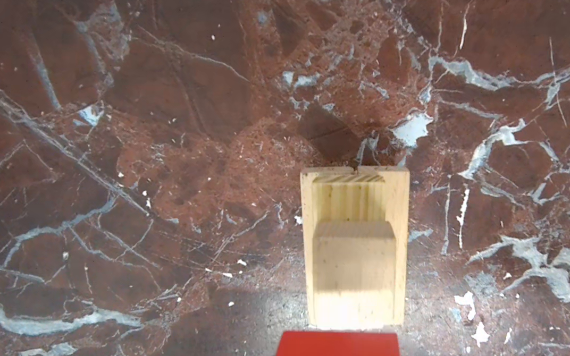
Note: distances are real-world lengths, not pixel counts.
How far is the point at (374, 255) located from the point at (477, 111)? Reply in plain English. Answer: Measured point to point, the point at (374, 255) and the point at (477, 111) are 0.101 m apart.
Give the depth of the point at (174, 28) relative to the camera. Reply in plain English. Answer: From where the picture was taken, the point at (174, 28) is about 0.200 m away.
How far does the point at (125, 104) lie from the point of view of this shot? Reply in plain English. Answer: From where the picture was taken, the point at (125, 104) is about 0.212 m away.
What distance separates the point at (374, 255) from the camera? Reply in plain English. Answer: In this image, the depth of the point at (374, 255) is roughly 0.137 m.
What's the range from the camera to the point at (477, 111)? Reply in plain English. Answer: The distance from the camera to the point at (477, 111) is 0.178 m.
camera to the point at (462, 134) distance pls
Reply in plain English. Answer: Relative to the camera, the point at (462, 134) sits at a depth of 0.181 m.
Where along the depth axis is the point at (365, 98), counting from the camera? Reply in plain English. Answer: The photo places the point at (365, 98) at a depth of 0.188 m.
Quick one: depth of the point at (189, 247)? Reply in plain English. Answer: Measured from the camera, the point at (189, 247) is 0.221 m away.
